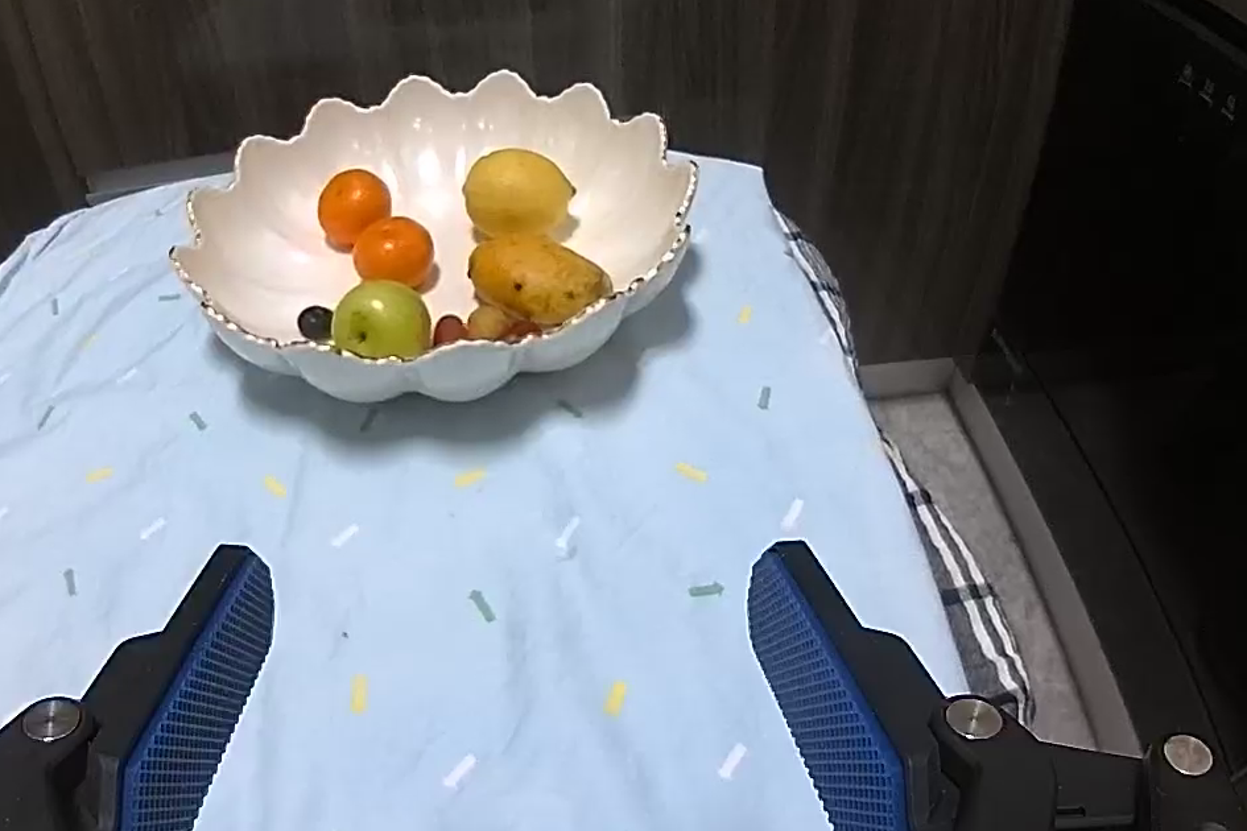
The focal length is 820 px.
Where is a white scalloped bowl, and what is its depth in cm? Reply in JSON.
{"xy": [261, 248], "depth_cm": 47.6}
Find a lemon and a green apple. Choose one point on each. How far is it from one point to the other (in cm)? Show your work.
Lemon: pixel (519, 191), depth ≈ 45.6 cm
Green apple: pixel (380, 317), depth ≈ 38.2 cm
Difference in the image plane ≈ 9.8 cm
Depth difference = 45.6 − 38.2 = 7.4 cm
Distance = √(difference in the image plane² + depth difference²) = √(9.8² + 7.4²) = 12.3 cm
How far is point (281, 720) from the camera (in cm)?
27.4
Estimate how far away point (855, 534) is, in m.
0.307
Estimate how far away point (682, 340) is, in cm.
41.4
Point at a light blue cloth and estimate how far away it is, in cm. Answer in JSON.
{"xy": [446, 591], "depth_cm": 31.7}
